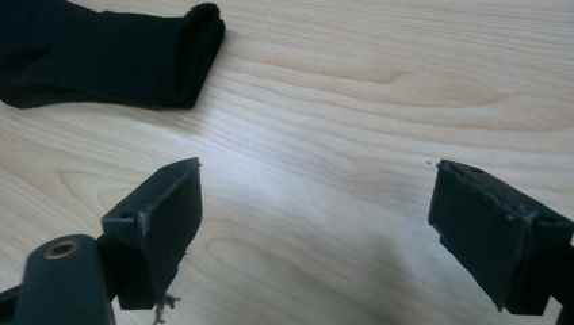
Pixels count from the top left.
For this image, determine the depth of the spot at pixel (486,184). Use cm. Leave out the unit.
7.6

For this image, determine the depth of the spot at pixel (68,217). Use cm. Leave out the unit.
14.4

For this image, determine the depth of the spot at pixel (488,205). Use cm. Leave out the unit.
7.2

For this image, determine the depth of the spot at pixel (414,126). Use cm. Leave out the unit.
15.1

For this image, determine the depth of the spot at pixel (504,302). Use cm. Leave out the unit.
6.8

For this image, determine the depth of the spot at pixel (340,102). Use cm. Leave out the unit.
16.4

